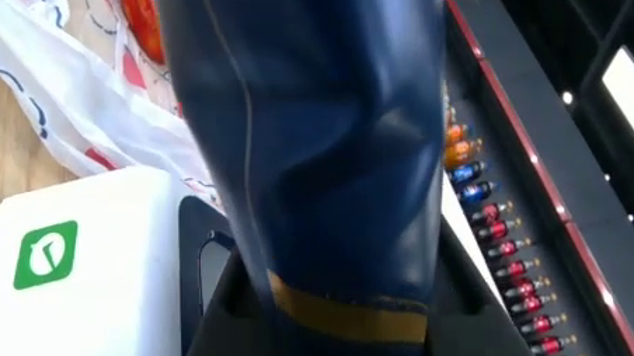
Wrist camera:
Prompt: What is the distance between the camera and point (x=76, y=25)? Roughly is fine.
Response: 242 mm

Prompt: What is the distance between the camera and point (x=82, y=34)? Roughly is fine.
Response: 246 mm

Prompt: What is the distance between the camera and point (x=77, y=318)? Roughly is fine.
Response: 118 mm

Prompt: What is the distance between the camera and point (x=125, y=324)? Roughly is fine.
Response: 115 mm

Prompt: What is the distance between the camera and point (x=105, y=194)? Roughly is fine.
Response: 139 mm

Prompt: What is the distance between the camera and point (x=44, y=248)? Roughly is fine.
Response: 131 mm

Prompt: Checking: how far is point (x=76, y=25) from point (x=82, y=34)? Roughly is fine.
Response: 5 mm

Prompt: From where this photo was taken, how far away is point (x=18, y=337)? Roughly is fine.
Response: 116 mm

